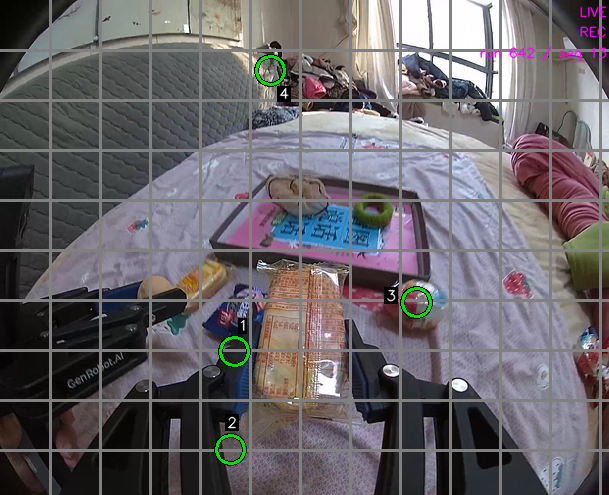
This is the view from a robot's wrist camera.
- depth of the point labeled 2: 14.4 cm
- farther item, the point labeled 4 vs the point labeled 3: the point labeled 4
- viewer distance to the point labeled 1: 8.8 cm
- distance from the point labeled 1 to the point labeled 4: 178.1 cm
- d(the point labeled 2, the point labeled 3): 21.9 cm
